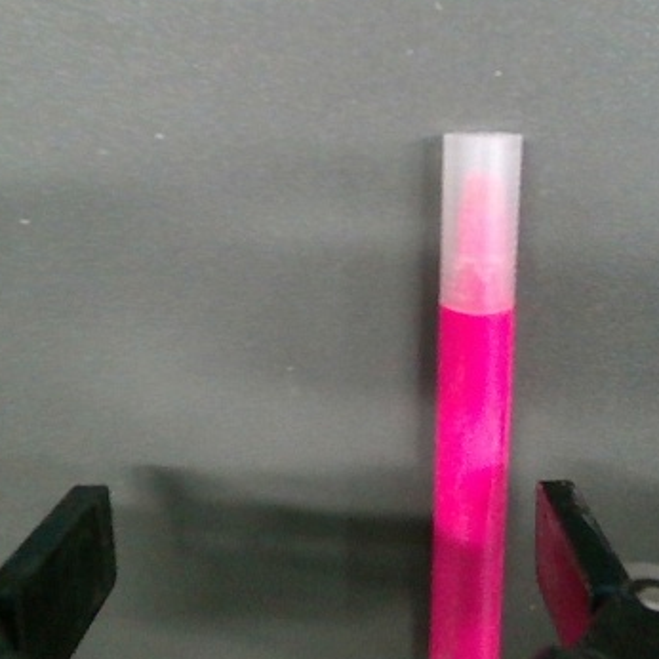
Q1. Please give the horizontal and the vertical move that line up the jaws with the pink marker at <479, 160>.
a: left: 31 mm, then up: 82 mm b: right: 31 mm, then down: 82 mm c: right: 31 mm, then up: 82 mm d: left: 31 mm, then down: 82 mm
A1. c

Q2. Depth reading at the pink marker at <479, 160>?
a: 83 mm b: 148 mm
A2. b

